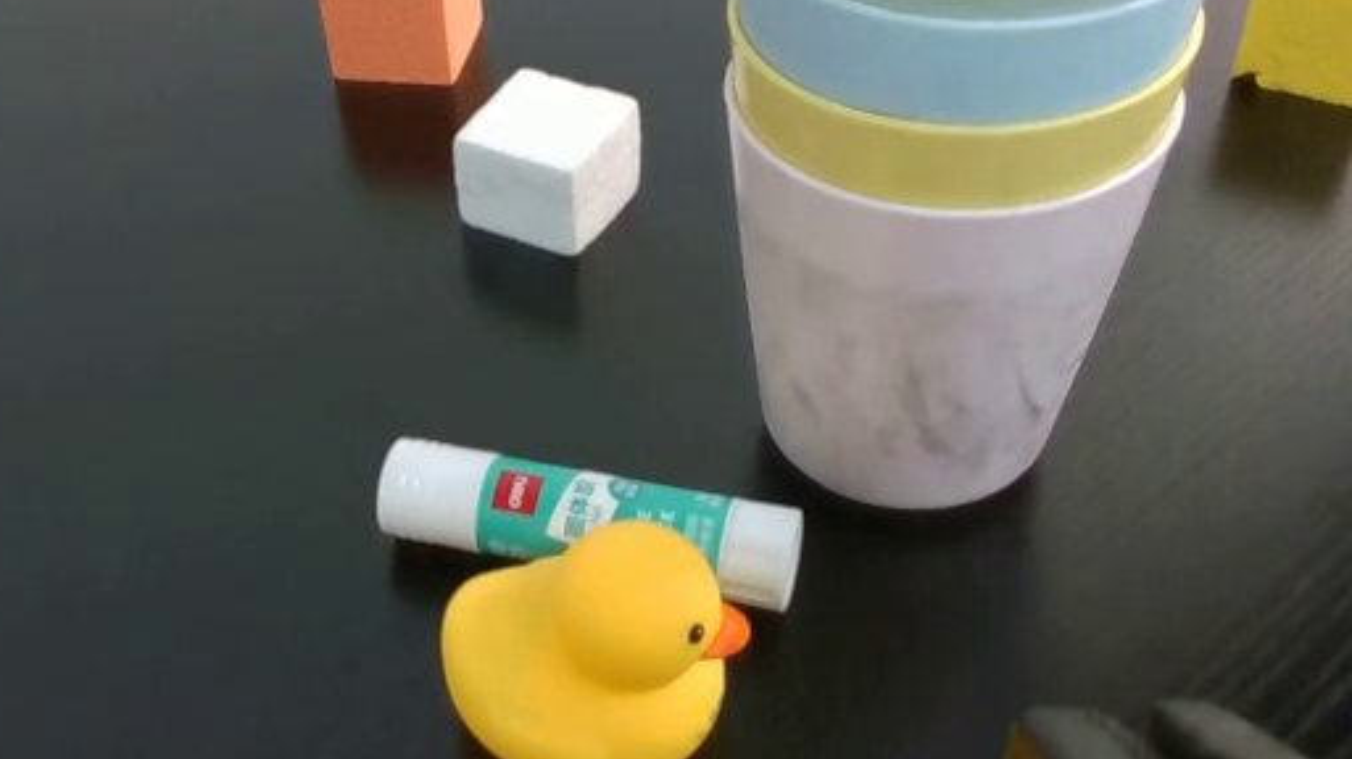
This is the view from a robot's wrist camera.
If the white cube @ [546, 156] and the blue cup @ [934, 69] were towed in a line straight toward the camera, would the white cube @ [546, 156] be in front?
No
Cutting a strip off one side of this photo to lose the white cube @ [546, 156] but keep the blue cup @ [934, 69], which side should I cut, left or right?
Left
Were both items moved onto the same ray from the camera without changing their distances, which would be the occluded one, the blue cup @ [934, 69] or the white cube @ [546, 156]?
The white cube
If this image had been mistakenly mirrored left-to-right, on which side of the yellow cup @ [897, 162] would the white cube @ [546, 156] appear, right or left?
Right
